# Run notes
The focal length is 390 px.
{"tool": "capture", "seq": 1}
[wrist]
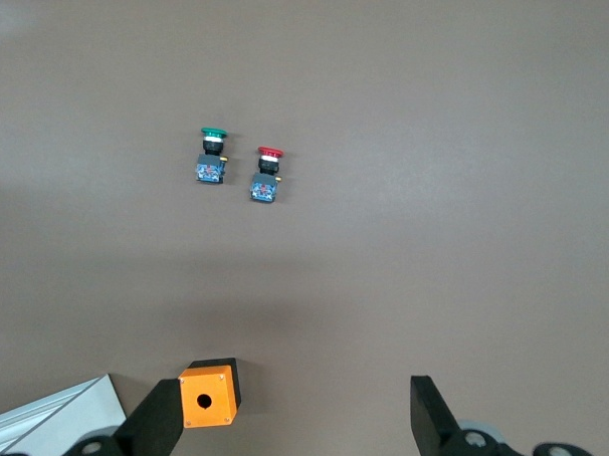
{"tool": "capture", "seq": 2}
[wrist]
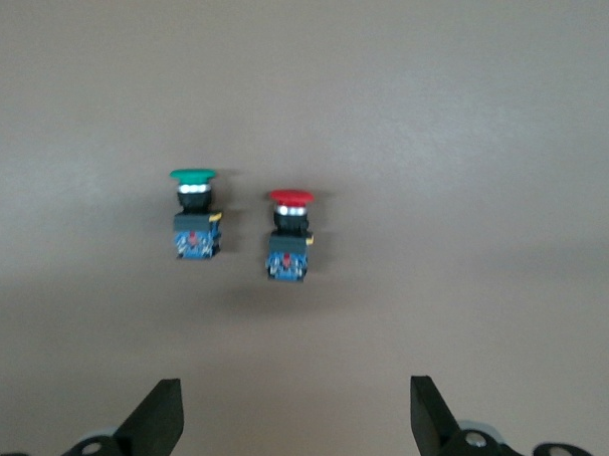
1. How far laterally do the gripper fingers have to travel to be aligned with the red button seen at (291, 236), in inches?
left 0.6
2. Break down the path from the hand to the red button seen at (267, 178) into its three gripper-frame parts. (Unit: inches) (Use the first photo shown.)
left 2.6, up 4.2, forward 16.6
